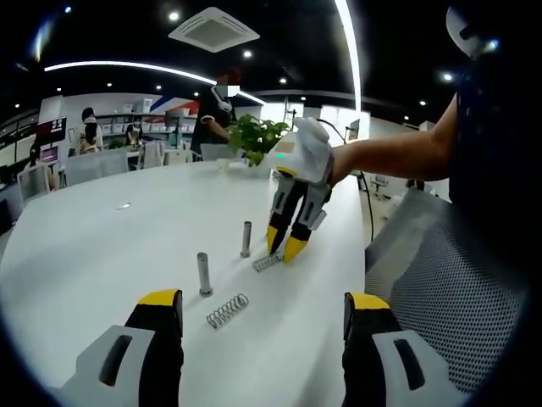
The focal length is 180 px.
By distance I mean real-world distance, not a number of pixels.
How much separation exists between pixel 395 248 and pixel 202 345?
0.321 m

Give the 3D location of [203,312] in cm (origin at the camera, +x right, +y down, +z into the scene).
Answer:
(-7.3, 11.5, 16.8)

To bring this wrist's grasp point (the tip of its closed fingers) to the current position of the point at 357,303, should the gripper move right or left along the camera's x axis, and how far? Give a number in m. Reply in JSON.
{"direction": "right", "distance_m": 0.048}

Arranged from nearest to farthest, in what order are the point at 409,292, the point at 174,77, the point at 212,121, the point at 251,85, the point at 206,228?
the point at 409,292 < the point at 206,228 < the point at 212,121 < the point at 174,77 < the point at 251,85

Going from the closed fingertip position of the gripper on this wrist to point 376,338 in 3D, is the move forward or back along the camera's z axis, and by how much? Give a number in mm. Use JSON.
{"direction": "back", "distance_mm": 64}

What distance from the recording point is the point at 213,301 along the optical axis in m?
0.186

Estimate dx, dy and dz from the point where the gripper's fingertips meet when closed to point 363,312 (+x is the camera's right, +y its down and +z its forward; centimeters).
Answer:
(4.8, -0.3, -4.0)

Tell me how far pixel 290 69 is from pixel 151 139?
3.731 m

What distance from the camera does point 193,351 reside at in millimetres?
118

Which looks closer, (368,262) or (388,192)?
(368,262)

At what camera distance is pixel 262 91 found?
444.3 cm

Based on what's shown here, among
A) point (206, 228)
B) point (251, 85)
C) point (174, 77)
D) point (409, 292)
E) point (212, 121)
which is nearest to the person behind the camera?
point (409, 292)

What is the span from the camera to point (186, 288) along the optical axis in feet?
0.640

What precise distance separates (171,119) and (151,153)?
1889mm

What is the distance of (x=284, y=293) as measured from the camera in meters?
0.214

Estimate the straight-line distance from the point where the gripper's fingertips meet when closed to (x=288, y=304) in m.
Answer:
0.102

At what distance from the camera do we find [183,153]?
109.04 inches

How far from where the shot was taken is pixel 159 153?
2264mm

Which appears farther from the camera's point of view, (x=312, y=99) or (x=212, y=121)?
(x=312, y=99)

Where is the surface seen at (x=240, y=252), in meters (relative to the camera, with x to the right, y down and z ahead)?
(-0.046, 0.069, 0.283)

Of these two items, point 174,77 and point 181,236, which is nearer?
point 181,236

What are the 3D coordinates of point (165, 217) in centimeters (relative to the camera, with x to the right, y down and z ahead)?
(-24.1, 1.8, 36.8)

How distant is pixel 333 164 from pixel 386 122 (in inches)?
215.27

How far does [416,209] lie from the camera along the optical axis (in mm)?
244

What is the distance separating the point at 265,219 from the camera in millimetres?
432

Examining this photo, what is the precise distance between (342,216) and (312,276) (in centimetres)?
31.9

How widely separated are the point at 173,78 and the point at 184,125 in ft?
4.865
